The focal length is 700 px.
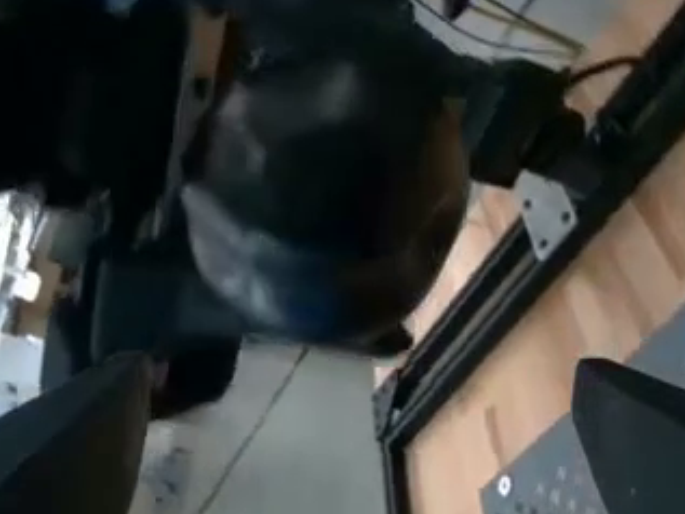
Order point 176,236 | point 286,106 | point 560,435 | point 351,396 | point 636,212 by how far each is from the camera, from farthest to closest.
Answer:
point 351,396 → point 636,212 → point 560,435 → point 176,236 → point 286,106

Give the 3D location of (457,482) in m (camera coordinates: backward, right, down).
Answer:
(-0.646, 0.104, 0.207)

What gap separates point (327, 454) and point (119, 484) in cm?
336.8

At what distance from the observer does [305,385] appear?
3.93 metres

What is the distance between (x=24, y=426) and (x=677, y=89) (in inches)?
20.36

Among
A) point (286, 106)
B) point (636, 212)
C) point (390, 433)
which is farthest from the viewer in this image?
point (390, 433)

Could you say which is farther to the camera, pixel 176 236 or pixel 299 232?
pixel 176 236

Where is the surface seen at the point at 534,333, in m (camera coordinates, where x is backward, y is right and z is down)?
(-0.605, 0.162, 0.065)

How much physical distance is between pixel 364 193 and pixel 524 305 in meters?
0.53

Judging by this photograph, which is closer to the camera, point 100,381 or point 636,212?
point 100,381

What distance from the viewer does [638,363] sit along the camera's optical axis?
29.9 centimetres

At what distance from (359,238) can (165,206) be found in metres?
0.08

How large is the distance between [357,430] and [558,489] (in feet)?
9.42

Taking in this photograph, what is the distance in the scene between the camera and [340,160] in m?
0.12

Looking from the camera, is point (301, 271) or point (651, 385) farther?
point (301, 271)

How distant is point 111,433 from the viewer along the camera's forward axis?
8.7cm

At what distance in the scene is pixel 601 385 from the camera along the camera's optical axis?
10.1 cm

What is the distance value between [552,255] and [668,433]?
1.689 feet

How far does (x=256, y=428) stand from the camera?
4.46 metres

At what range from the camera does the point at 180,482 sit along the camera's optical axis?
201.21 inches

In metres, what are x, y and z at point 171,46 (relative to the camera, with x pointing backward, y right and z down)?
(-0.170, -0.042, -0.052)

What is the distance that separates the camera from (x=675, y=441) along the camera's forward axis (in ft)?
0.28

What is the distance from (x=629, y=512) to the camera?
0.308ft
